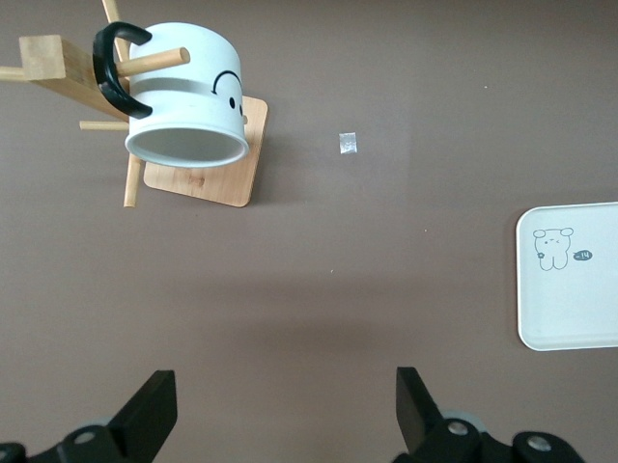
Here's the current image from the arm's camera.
### Measure the sideways offset of the white cup located at (183,108) from the jaws. (in inches) Don't use digits.
Left three inches.

### Along the approach direction, how far is the white cup located at (183,108) past the fingertips in inches? Don't use digits.
Five inches.

### What vertical offset, in the gripper frame, lies between the white cup located at (183,108) and the gripper's approach axis in inches? Don't use digits.
Up six inches.

